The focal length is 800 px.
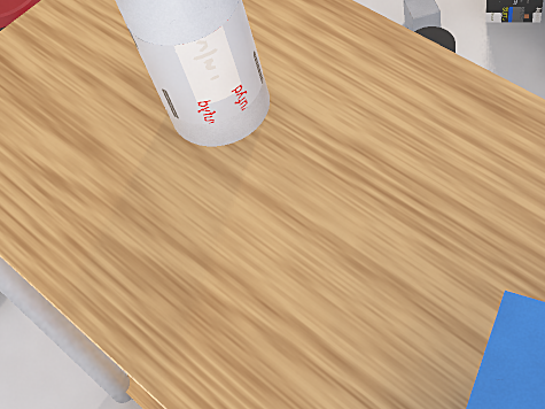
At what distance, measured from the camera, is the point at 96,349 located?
1.901 feet

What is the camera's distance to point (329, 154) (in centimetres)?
32.1

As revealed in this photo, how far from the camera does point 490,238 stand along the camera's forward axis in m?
0.287

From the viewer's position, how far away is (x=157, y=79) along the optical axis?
1.015 feet

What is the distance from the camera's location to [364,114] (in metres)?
0.329

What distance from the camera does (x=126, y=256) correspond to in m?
0.313

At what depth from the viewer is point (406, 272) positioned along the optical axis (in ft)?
0.938

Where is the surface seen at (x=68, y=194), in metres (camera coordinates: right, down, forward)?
(-0.083, -0.004, 0.335)

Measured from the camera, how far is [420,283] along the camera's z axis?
0.283 metres

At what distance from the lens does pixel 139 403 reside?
0.625m
